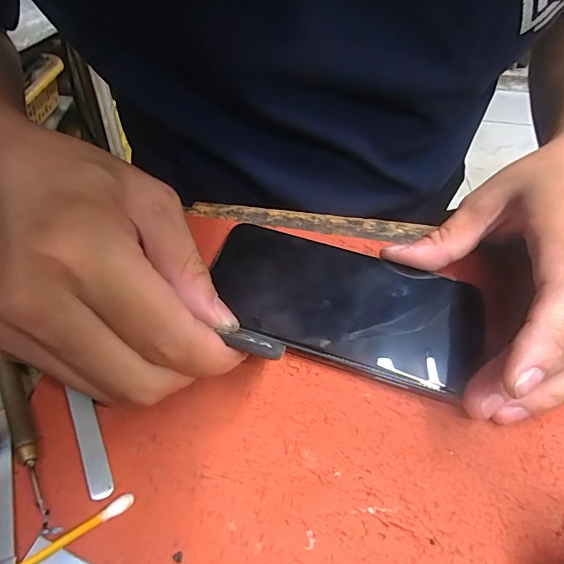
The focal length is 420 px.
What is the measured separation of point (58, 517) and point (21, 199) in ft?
0.390

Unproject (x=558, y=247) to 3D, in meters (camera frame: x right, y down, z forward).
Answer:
(0.113, -0.014, 0.180)

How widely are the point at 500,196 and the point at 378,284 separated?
0.260ft

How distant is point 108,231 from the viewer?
0.454 feet

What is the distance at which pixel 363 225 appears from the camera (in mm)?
271

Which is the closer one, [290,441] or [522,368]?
[522,368]

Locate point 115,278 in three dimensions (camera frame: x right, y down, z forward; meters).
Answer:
(-0.054, -0.001, 0.134)

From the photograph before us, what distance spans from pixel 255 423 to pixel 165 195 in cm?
10.7

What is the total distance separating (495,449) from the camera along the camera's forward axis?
0.192m

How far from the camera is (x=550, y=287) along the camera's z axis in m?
0.170

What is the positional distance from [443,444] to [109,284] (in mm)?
155

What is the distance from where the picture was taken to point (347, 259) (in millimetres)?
235

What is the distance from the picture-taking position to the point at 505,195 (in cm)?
22.8

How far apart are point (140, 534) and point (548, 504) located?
0.535 feet

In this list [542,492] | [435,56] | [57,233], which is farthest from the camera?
[435,56]

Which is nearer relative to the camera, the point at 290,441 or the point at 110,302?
the point at 110,302

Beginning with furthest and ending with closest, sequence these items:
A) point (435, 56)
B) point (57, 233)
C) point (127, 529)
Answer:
point (435, 56) > point (127, 529) > point (57, 233)

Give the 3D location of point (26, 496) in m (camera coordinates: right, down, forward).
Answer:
(-0.099, 0.083, 0.160)

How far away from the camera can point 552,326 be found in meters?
0.163

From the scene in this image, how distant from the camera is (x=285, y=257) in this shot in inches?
9.12

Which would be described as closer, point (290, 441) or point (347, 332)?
point (290, 441)

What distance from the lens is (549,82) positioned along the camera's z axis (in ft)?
1.062

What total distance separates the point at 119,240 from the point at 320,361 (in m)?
0.112
